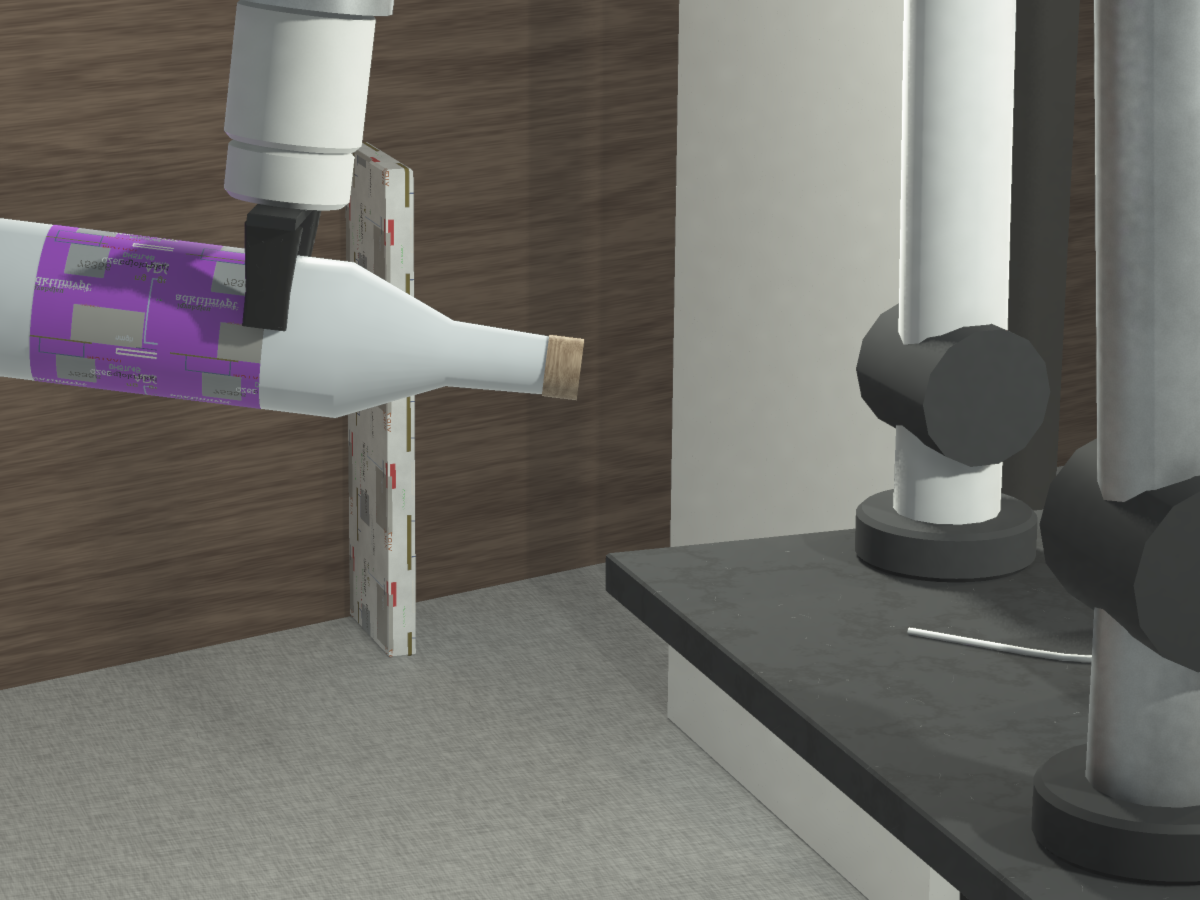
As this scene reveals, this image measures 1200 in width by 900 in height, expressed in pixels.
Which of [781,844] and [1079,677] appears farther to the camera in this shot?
[781,844]

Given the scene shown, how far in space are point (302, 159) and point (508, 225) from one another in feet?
11.52

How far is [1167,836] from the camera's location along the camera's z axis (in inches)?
69.38

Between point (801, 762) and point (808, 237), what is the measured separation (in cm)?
67.4

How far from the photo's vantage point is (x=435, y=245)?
4.99m

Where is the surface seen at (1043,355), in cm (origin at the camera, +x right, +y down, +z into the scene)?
(51.3, -10.9, 382.1)

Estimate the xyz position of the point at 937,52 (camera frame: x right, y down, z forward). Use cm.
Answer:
(22.6, -26.6, 220.8)

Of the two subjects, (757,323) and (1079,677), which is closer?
(1079,677)

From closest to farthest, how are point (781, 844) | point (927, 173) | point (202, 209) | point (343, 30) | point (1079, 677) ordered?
point (343, 30) → point (1079, 677) → point (927, 173) → point (781, 844) → point (202, 209)

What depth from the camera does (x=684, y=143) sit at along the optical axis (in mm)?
4380

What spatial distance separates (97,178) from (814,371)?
3.821 feet

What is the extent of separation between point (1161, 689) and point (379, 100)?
10.588 ft

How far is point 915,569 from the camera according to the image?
2.28 meters

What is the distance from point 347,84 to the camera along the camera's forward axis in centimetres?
155.6

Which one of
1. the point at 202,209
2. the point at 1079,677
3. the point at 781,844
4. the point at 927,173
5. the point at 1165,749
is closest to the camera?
the point at 1165,749

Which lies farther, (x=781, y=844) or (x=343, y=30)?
(x=781, y=844)

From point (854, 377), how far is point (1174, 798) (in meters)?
2.16

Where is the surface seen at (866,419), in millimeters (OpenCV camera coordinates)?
(315, -36, 3904)

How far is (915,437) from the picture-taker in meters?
2.29

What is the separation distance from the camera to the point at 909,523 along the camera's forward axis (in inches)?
90.32

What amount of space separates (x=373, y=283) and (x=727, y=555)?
792mm

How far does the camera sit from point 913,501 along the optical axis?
2300 mm

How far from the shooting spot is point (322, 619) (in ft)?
16.47
